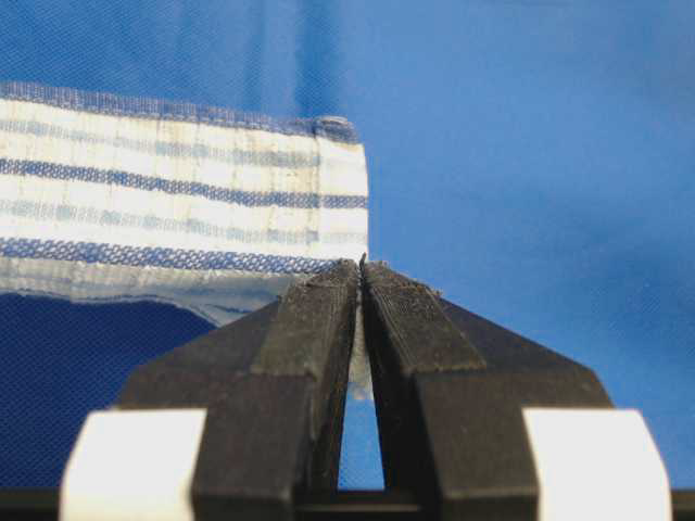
For this image, determine the depth of the spot at (508, 154).
1: 27.1 centimeters 2: 43.4 centimeters
1
For this image, determine the depth of the spot at (219, 206).
1: 23.1 centimeters 2: 37.9 centimeters
1
For this image, determine the depth of the spot at (89, 155).
1: 22.9 centimeters 2: 13.8 centimeters
1
For this image, determine the depth of the spot at (660, 343).
1: 26.0 centimeters 2: 11.9 centimeters
1
For this image, determine the depth of the spot at (369, 83).
1: 26.7 centimeters 2: 48.3 centimeters
1
